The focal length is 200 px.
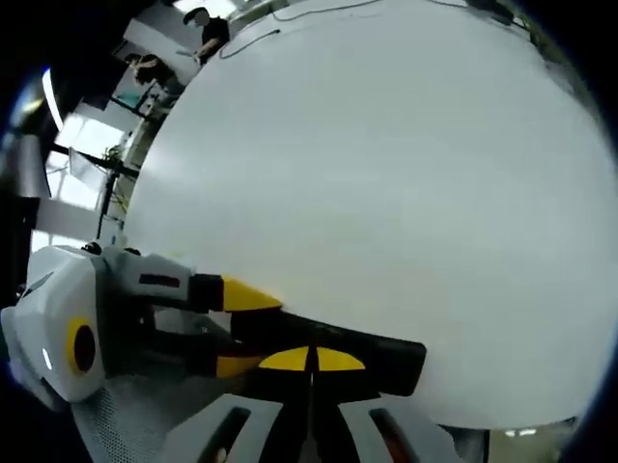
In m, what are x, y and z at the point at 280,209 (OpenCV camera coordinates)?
(-0.025, -0.033, 0.168)

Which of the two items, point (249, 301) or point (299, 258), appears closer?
point (249, 301)

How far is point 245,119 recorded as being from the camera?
22.4 cm

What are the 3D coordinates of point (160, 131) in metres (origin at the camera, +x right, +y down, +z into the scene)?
(-0.517, -0.406, 0.478)

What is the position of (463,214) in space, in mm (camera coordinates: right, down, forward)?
(100, -22, 105)

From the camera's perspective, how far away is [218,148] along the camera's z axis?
9.34 inches

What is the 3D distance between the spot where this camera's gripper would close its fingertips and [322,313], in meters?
0.014

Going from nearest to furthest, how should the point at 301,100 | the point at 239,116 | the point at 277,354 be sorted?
the point at 277,354 < the point at 301,100 < the point at 239,116

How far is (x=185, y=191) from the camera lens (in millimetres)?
258

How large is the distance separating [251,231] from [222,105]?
0.903 feet

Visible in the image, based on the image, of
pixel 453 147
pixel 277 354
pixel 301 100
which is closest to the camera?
pixel 277 354

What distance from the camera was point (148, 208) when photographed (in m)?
0.347

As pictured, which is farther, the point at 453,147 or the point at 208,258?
the point at 208,258

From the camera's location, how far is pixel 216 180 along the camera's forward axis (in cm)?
22.1

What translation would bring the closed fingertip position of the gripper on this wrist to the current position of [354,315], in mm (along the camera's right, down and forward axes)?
(18, -11, 0)

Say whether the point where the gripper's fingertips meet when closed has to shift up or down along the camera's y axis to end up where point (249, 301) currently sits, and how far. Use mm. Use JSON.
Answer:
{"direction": "up", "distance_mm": 21}

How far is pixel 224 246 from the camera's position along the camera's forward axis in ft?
0.634

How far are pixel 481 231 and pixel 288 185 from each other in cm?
15.4

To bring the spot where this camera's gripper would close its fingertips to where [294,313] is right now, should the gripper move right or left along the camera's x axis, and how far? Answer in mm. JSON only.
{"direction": "left", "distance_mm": 23}

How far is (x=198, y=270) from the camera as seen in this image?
209 mm

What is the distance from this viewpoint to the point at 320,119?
16.8 cm

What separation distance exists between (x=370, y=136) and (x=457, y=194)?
0.082m

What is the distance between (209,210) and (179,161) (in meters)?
0.193

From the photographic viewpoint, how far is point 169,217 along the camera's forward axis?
273 mm

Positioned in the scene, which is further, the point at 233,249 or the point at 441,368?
the point at 233,249

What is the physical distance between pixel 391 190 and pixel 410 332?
0.095 metres

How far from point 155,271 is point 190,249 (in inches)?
5.66
